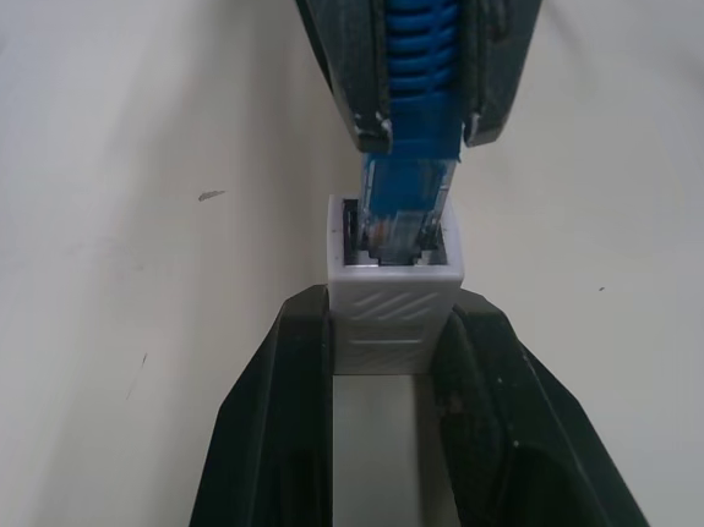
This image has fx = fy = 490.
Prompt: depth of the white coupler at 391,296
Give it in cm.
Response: 7.5

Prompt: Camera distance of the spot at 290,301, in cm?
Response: 8.3

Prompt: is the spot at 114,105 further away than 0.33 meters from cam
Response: No

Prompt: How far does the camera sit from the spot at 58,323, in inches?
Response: 4.1

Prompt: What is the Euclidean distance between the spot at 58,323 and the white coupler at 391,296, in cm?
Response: 7.7

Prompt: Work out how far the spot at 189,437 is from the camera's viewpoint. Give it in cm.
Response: 9.0

